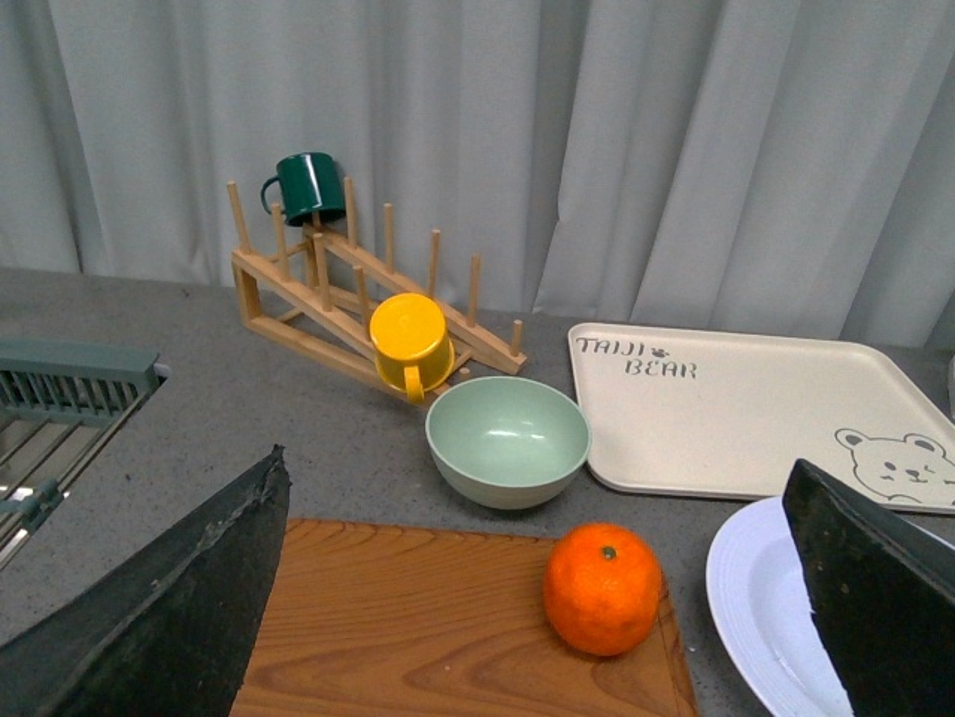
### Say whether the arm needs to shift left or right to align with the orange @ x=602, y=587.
right

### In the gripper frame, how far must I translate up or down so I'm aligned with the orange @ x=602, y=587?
8.6 in down

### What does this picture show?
A robot gripper is over a dark grey tabletop set with kitchen items, including a wooden mug rack, a bowl, a tray, a plate and an orange on a wooden board.

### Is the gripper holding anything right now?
No, the gripper's fingers are open and nothing is held between them.

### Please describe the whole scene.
Two dark gripper fingers come in from the lower corners over a dark grey table, with an orange resting on a brown wooden board between them. Behind it are a pale green bowl, a wooden rack with a green mug and a yellow mug, and a cream tray with a bear drawing, with a white plate to the right. A grey-green rack is partly visible on the left, and light grey curtains hang at the back.

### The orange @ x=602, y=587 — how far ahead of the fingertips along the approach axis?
about 6.2 in

